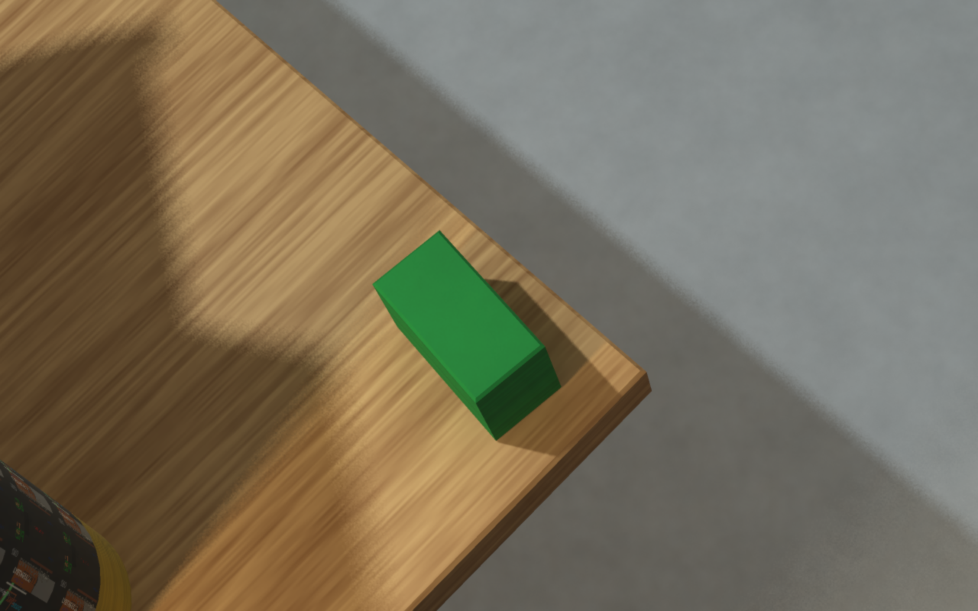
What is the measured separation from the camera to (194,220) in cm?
93.4

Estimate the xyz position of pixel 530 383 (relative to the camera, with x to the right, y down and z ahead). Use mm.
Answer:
(18, 35, 839)

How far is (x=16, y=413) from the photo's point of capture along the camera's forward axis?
91.1 centimetres

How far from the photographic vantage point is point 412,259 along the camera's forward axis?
0.844 meters

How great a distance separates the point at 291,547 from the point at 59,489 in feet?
0.392

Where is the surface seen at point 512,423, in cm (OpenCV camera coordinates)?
(1.1, 5.4, 85.9)

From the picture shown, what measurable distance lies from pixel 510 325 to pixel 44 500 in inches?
8.31

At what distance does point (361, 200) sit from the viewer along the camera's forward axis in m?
0.922

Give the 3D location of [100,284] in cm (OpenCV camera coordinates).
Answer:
(-19.1, -1.0, 93.0)

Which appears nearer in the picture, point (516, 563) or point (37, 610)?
point (37, 610)

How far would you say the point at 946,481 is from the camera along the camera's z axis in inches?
66.18

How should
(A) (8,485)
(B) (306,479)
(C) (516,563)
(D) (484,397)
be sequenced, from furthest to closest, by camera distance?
(C) (516,563) → (B) (306,479) → (D) (484,397) → (A) (8,485)

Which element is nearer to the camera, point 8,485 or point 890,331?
point 8,485

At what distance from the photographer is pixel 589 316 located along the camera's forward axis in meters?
1.800

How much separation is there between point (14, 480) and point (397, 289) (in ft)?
0.614

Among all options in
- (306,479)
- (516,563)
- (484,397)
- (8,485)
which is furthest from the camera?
(516,563)

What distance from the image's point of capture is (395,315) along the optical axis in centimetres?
85.3

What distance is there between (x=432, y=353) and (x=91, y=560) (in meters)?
0.173

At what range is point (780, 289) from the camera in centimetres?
177.7

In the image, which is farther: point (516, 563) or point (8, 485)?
point (516, 563)

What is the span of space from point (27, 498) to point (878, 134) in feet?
4.005

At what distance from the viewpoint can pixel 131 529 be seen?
34.55 inches

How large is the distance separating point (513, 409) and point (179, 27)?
289 millimetres
